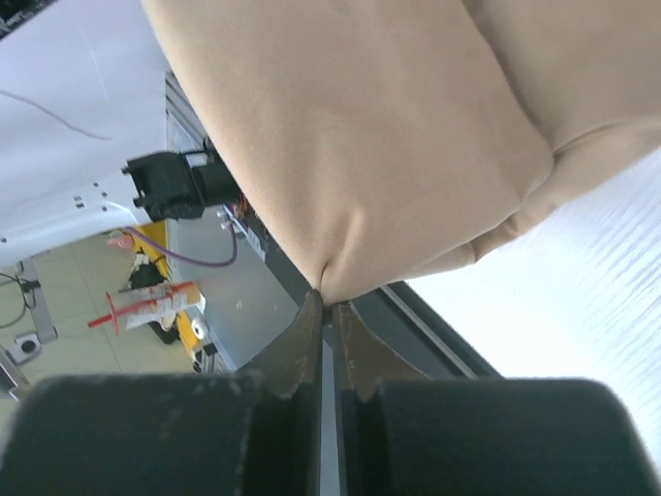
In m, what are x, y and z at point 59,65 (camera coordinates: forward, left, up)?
(0.645, 0.438, 0.301)

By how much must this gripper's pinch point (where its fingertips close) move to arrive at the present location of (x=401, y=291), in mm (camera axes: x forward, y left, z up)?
(250, -72, -23)

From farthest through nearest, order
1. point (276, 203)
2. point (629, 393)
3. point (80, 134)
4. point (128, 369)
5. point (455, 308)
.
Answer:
point (128, 369) → point (80, 134) → point (455, 308) → point (629, 393) → point (276, 203)

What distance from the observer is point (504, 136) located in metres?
0.17

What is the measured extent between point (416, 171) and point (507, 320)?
0.689 ft

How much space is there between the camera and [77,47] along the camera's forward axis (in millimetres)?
644

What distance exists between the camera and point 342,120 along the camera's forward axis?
5.89 inches

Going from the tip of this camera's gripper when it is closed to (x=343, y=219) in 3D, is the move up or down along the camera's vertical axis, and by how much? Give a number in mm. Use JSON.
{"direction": "up", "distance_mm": 29}

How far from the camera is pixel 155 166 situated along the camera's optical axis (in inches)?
20.01

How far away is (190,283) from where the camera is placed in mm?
882

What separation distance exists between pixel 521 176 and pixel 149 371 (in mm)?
2875

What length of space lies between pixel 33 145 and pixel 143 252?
2.46m

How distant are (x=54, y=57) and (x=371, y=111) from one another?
0.71m

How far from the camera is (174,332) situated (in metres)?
2.81

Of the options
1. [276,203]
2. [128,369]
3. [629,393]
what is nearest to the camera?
[276,203]

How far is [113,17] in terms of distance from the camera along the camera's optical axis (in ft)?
2.13

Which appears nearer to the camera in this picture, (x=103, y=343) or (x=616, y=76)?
(x=616, y=76)

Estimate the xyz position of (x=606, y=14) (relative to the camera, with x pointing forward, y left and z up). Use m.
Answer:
(0.183, -0.128, 0.109)

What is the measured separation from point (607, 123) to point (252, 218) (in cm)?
48.3

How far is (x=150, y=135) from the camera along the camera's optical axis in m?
0.82

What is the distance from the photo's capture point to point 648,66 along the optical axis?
0.17 metres

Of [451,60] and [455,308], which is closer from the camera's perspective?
[451,60]

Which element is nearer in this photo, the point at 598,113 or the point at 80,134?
the point at 598,113

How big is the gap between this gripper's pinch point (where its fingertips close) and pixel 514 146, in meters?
0.10

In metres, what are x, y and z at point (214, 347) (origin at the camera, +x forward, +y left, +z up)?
(0.887, 0.255, -0.213)

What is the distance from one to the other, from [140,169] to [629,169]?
1.619 feet

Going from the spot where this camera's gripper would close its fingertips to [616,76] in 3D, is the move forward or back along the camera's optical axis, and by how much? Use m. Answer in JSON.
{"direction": "forward", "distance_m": 0.026}
